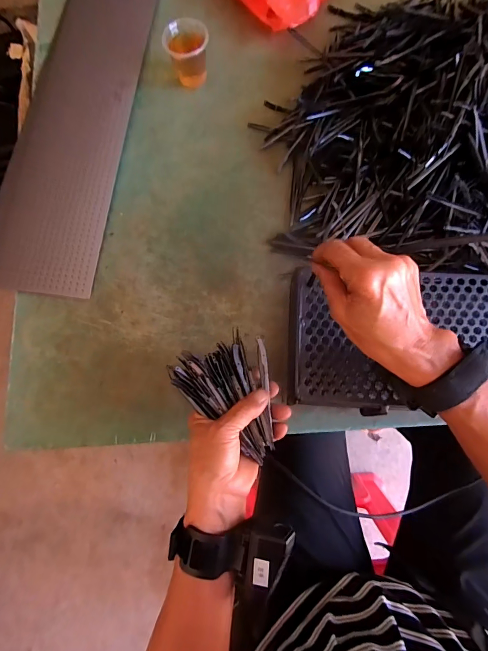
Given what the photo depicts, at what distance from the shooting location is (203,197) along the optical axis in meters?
0.500

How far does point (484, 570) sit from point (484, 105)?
51.6 cm

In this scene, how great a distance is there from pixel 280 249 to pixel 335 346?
174mm

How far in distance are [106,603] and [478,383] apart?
3.416 feet

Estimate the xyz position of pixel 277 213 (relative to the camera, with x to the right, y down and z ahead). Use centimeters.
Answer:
(4.7, -15.8, 49.0)

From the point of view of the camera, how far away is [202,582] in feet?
0.925

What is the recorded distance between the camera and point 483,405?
250mm

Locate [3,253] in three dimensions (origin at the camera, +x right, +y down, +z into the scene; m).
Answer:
(-0.327, -0.098, 0.472)

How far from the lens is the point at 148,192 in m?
0.503

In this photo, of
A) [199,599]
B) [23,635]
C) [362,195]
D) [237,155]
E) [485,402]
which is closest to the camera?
[485,402]

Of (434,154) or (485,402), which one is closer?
(485,402)

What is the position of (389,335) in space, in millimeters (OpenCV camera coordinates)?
(109, 7, 259)

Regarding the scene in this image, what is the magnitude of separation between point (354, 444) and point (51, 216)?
0.863m

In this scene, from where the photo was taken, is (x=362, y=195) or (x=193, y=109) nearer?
(x=362, y=195)

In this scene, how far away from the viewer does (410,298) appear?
258 millimetres

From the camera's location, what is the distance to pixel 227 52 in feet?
1.790

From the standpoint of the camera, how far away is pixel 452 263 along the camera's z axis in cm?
42.9

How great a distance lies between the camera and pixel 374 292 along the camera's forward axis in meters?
0.248

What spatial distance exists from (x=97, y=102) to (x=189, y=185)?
19.6cm

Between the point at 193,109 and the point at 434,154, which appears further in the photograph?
the point at 193,109

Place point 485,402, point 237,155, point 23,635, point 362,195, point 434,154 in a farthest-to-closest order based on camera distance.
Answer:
point 23,635 > point 237,155 > point 362,195 > point 434,154 > point 485,402

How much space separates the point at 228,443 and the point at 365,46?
0.538 m

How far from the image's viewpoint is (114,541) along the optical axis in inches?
35.89
